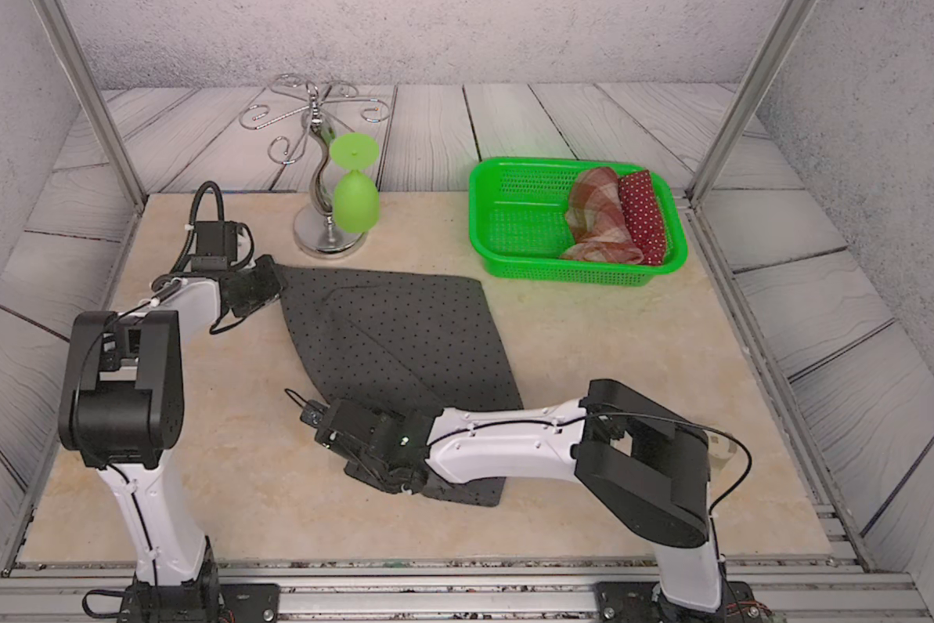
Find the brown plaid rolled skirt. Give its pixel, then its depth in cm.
(596, 215), 106.2 cm
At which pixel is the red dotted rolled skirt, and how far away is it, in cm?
(641, 215), 107.1 cm
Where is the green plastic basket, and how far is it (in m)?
(519, 228), 1.179 m
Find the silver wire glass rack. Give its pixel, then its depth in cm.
(318, 234), 116.7 cm
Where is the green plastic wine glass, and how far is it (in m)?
(358, 202), 1.012 m
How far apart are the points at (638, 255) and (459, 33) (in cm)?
48.2
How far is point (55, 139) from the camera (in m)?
0.987
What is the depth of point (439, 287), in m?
1.061
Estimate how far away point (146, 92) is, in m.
1.087
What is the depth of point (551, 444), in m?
0.512
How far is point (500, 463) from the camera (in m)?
0.552
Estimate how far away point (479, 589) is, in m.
0.777
